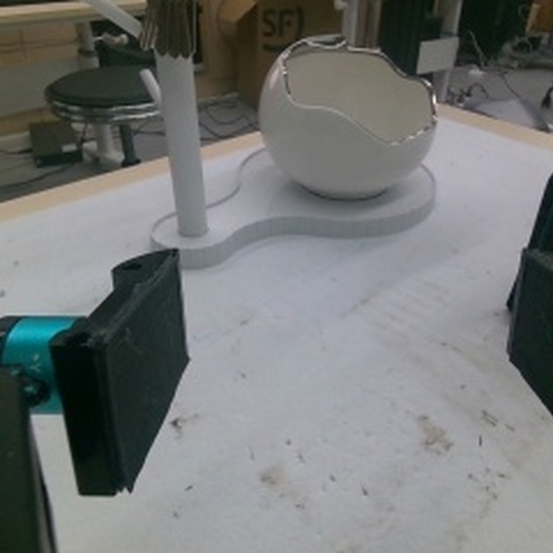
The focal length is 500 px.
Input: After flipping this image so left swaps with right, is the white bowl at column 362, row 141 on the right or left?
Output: left
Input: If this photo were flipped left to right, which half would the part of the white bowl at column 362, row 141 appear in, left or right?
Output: left
